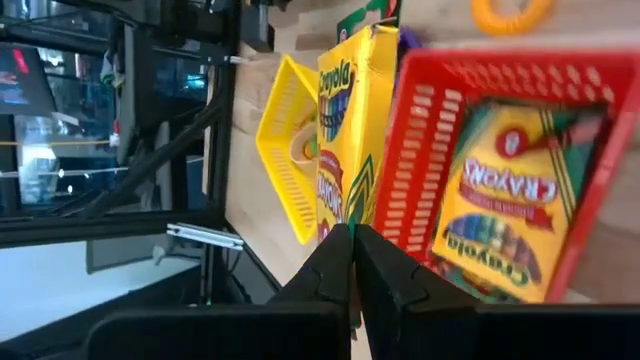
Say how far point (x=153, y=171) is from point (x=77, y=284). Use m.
2.926 m.
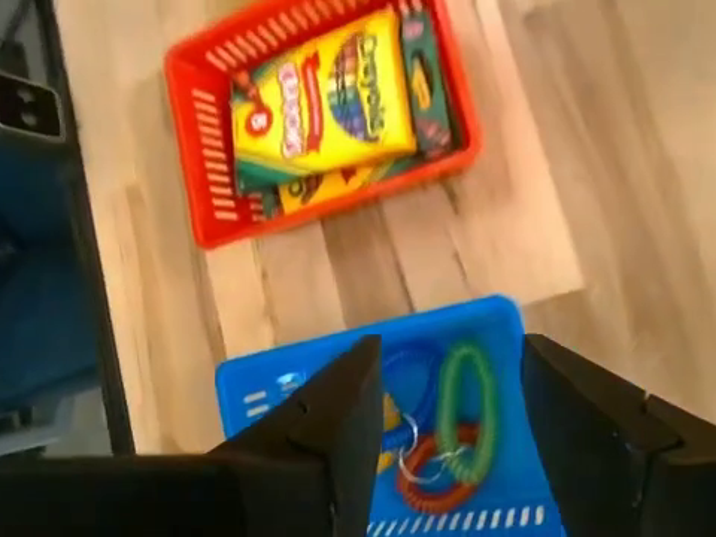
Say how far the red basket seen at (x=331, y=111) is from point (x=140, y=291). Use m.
0.203 m.
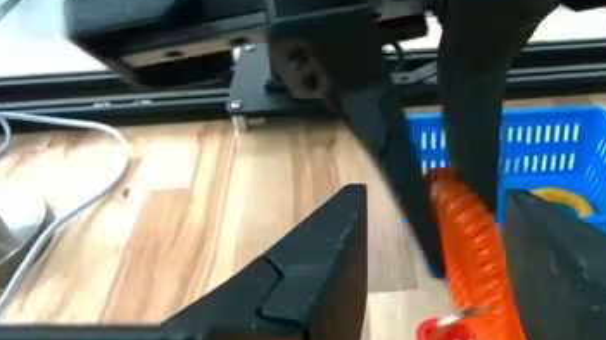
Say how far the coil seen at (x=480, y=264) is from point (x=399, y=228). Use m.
0.259 m.
